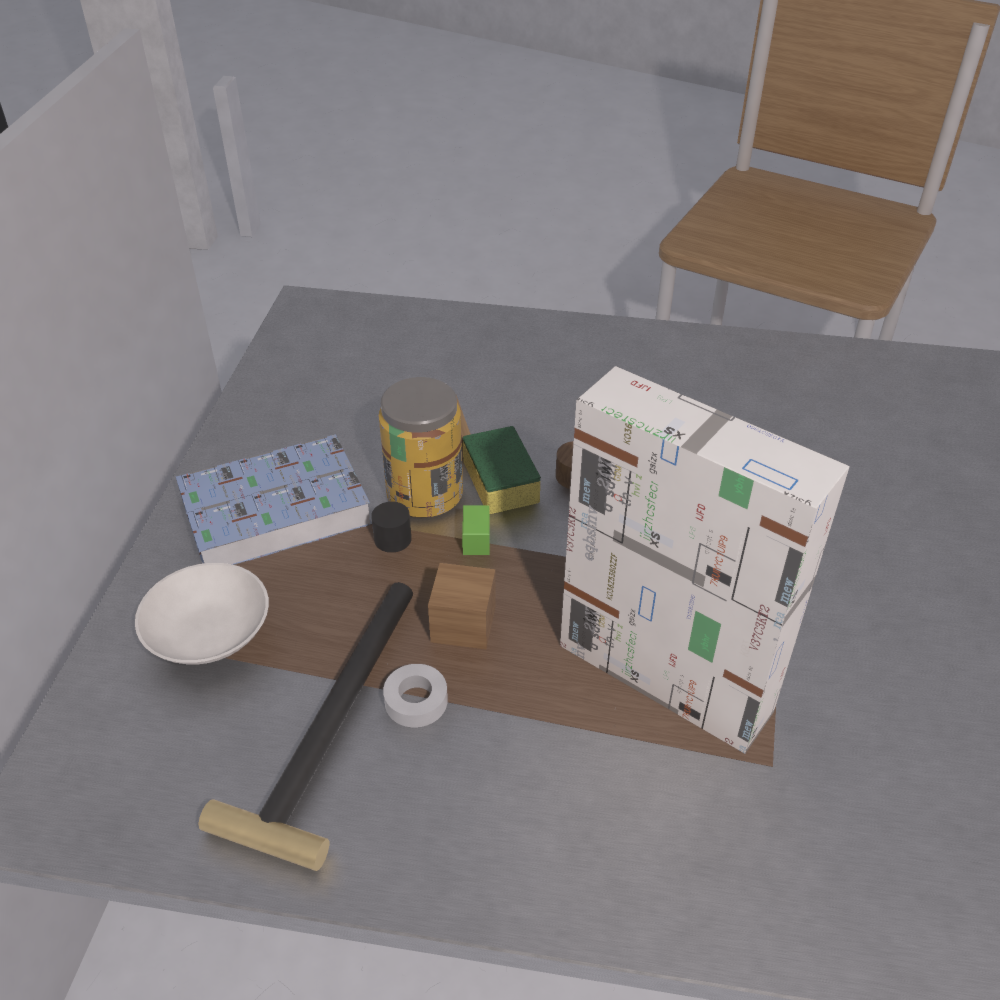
measured depth of point (581, 536):
935 mm
range to the box at pixel (691, 551):
856 mm
closer to viewer point (668, 699) vs the book at pixel (273, 501):
point (668, 699)
the bowl at pixel (201, 613) depth:
1082 mm
